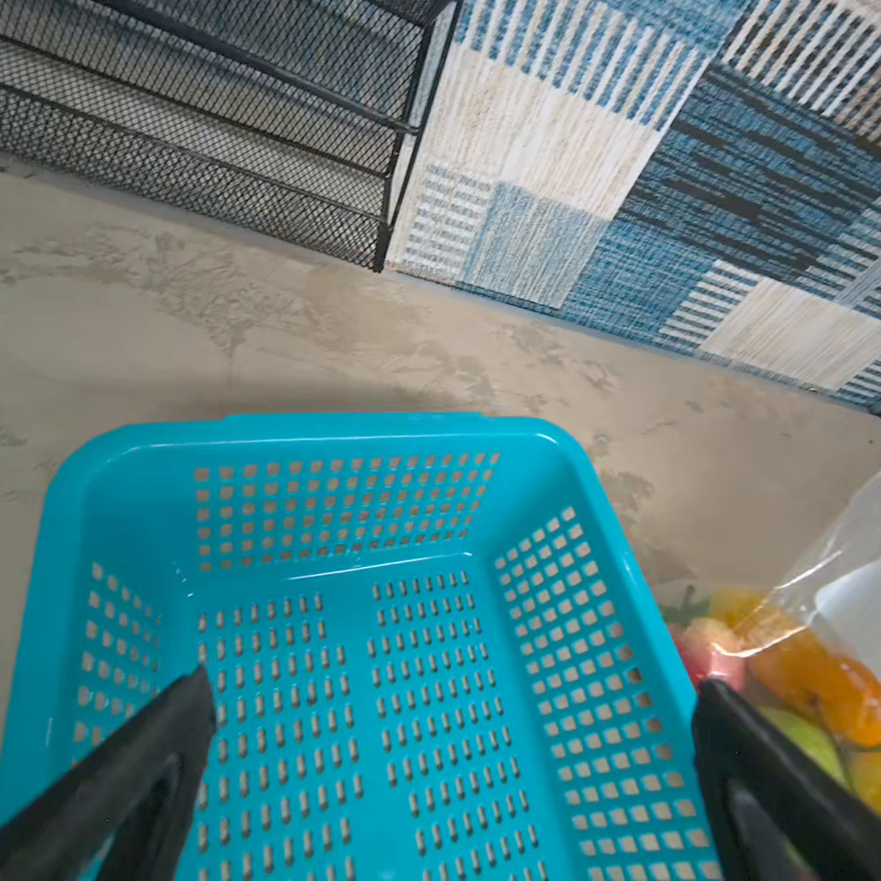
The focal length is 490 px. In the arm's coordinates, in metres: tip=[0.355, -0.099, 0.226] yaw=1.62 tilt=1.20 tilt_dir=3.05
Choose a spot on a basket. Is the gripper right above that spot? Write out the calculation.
Basket: pixel (393, 579)
Going straight down, the gripper lands at: (303, 817)
Gap right in the picture ≈ 0.036 m
Gap up in the picture ≈ 0.116 m
Picture right, in the arm's axes = (cos(yaw), sin(yaw)) = (cos(1.62), sin(1.62)) = (-0.049, 0.999)
Picture up, in the arm's axes = (-sin(yaw), cos(yaw)) = (-0.999, -0.049)
Move = gap right × picture right + gap up × picture up = 0.036 × (-0.049, 0.999) + 0.116 × (-0.999, -0.049) = (-0.118, 0.030) m
Goal = tip + move = (0.355, -0.099) + (-0.118, 0.030) = (0.237, -0.069) m
Length of the move = √((-0.118)² + 0.030²) = 0.122 m
Lined up (within 0.02 m)? 0.122 ≥ 0.02, so no
